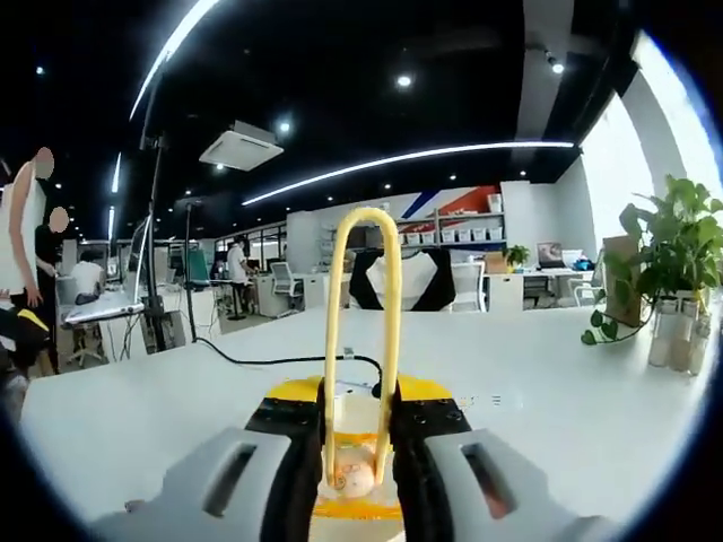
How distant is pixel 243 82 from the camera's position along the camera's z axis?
172.0 centimetres

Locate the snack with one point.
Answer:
(354, 479)

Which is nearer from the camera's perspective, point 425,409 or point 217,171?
point 425,409

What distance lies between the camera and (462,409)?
0.833 feet

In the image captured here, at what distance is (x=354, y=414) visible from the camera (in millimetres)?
253

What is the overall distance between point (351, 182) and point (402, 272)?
434.6cm

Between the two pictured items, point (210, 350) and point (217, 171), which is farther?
point (217, 171)

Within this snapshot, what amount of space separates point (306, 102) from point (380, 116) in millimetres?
1011

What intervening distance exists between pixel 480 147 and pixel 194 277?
368.7 centimetres

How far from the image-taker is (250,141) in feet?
7.985

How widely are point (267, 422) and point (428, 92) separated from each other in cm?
312.7

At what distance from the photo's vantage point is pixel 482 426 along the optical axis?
20.8cm

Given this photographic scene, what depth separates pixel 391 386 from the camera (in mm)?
87

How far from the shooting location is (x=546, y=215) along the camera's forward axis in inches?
136.44

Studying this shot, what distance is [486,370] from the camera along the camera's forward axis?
0.348 m

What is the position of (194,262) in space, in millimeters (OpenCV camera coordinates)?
(-1233, -54, 1489)

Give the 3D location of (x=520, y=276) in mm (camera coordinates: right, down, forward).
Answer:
(1692, 68, 2072)

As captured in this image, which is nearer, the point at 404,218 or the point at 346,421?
the point at 346,421
